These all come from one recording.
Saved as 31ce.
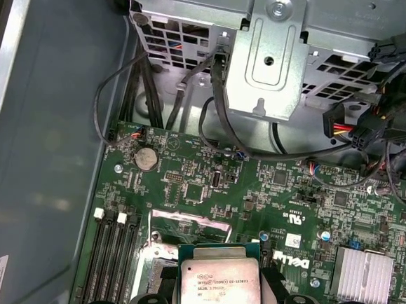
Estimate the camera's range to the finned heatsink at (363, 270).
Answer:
238 mm.
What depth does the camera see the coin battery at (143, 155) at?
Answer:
249 mm.
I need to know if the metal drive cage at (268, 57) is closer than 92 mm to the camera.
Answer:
Nope.
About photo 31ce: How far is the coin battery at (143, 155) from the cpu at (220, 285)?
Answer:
138 mm.
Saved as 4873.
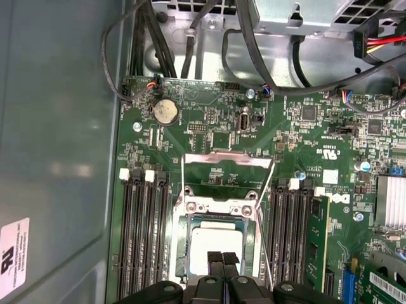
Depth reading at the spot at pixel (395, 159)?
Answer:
215 mm.
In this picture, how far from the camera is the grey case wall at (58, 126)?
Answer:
131 mm.
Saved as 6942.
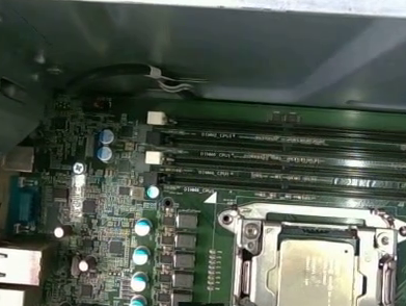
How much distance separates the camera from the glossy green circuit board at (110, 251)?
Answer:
219 mm.
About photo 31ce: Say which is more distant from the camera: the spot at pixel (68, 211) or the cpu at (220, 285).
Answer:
The spot at pixel (68, 211).
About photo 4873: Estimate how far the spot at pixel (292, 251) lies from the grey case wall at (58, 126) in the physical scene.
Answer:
197 mm.
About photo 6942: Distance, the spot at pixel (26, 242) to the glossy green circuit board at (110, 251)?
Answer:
44 mm.
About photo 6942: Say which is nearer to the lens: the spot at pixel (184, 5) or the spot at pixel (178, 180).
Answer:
The spot at pixel (184, 5).
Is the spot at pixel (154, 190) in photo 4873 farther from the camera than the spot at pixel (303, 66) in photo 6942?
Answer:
Yep.
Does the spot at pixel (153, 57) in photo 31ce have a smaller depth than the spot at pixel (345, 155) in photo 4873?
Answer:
Nope.
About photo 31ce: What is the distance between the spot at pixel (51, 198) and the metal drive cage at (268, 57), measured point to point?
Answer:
170 mm.
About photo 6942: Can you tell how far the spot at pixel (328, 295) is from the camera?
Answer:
217 mm.
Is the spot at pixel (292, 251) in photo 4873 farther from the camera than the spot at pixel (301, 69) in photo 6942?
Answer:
Yep.
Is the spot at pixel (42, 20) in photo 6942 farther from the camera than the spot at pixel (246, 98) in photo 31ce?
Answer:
Nope.
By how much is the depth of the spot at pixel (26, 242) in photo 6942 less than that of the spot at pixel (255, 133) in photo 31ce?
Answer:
73 mm.
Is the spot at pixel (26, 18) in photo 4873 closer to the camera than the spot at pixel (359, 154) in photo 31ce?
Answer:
Yep.
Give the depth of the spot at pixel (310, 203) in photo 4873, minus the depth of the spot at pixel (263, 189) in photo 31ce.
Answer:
-47 mm.
